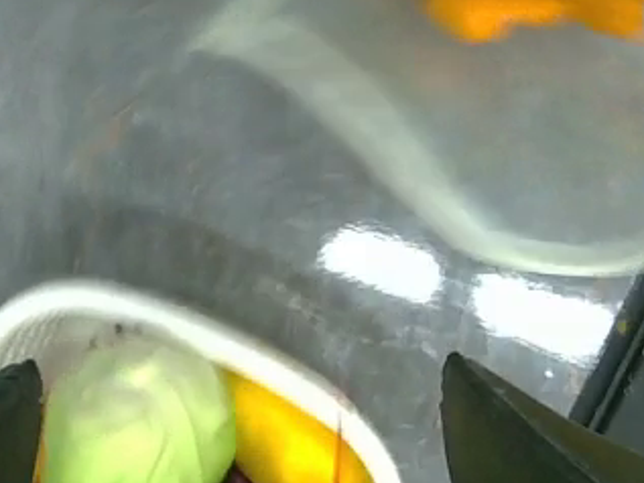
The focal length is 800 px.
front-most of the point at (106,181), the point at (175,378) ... The point at (175,378).
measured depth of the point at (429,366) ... 45.6cm.
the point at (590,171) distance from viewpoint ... 42.1cm.
